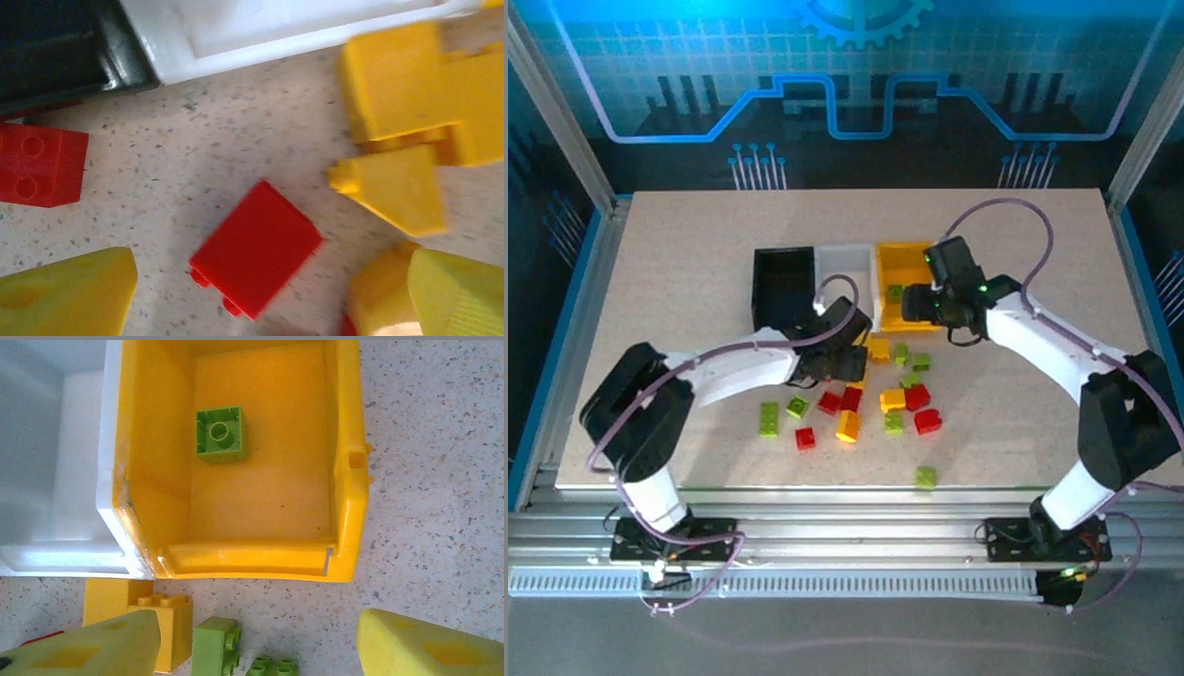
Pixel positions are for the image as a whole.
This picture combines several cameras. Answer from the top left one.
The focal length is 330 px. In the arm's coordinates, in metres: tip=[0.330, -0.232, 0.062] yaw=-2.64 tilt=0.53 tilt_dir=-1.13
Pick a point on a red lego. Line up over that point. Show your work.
Red lego: at (257, 247)
Spot straight below the gripper: (269, 248)
Gap right in the picture ≈ -0.004 m
Gap up in the picture ≈ 0.000 m
Picture right, in the arm's axes = (cos(yaw), sin(yaw)) = (cos(-2.64), sin(-2.64)) = (-0.877, -0.481)
Picture up, in the arm's axes = (-sin(yaw), cos(yaw)) = (0.481, -0.877)
Move = gap right · picture right + gap up · picture up = -0.004 · (-0.877, -0.481) + 0.000 · (0.481, -0.877) = (0.004, 0.002) m
New position = tip + move = (0.330, -0.232) + (0.004, 0.002) = (0.334, -0.230) m
Distance to move = √(0.004² + 0.002²) = 0.004 m
Lined up to begin with (within 0.02 m)? 0.004 < 0.02, so yes
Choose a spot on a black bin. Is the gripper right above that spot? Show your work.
Black bin: at (50, 30)
Spot straight below the gripper: (269, 248)
Gap right in the picture ≈ -0.069 m
Gap up in the picture ≈ 0.071 m
Picture right, in the arm's axes = (cos(yaw), sin(yaw)) = (cos(-2.64), sin(-2.64)) = (-0.877, -0.481)
Picture up, in the arm's axes = (-sin(yaw), cos(yaw)) = (0.481, -0.877)
Move = gap right · picture right + gap up · picture up = -0.069 · (-0.877, -0.481) + 0.071 · (0.481, -0.877) = (0.095, -0.029) m
New position = tip + move = (0.330, -0.232) + (0.095, -0.029) = (0.425, -0.261) m
Distance to move = √(0.095² + (-0.029)²) = 0.099 m
Lined up (within 0.02 m)? 0.099 ≥ 0.02, so no
